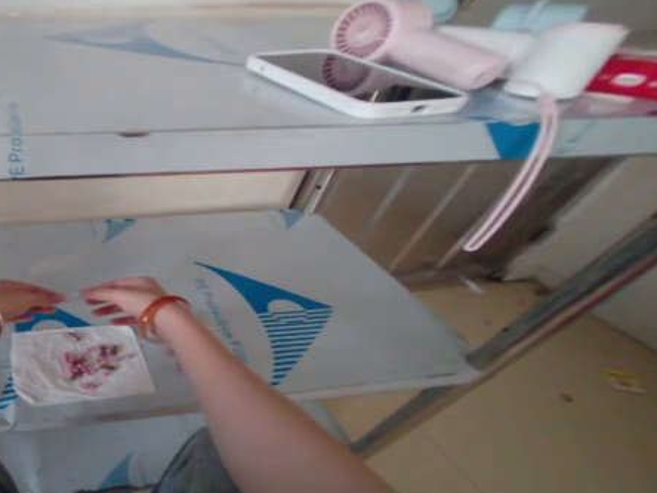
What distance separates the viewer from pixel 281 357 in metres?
0.673

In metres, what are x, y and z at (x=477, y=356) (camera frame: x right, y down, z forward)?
(0.168, 0.188, 0.773)

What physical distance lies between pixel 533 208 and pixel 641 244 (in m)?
1.180

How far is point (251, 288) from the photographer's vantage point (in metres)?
0.777

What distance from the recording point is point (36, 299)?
410 millimetres

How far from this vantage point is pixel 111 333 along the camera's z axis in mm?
605

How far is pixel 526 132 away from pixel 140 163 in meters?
0.239

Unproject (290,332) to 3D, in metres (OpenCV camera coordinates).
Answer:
(-0.049, 0.161, 0.722)

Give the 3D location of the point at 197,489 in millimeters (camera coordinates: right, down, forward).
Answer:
(-79, 219, 320)

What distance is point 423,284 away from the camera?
1.720 meters

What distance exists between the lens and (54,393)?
1.635 feet

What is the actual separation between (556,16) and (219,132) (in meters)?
0.304

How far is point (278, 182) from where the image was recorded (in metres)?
1.072

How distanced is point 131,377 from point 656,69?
581 millimetres

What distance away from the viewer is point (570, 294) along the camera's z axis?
2.258 feet

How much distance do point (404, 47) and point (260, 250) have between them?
52.4 cm

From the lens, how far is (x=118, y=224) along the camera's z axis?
0.834 meters
